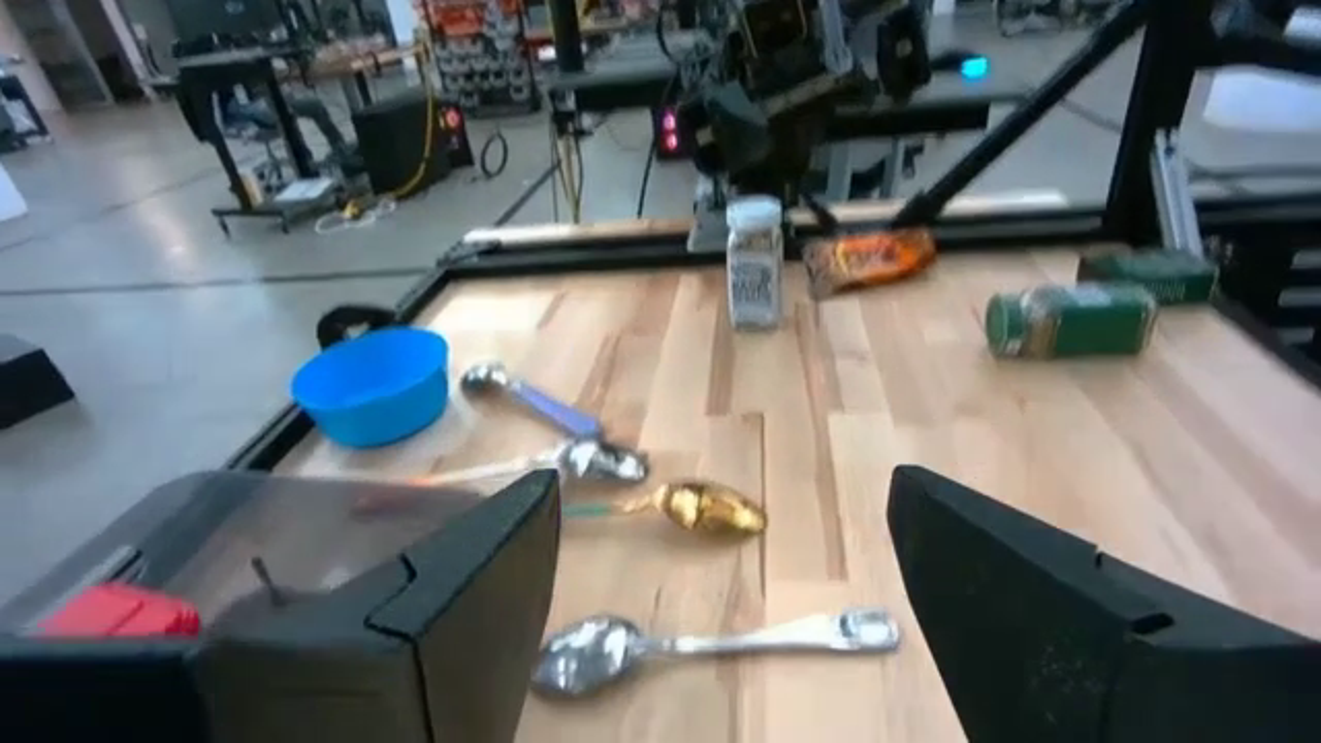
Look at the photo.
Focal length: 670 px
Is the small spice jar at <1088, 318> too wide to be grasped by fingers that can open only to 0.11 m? No
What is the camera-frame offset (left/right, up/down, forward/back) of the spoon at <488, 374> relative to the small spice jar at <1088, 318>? 0.457 m left; 0.040 m down; 0.068 m forward
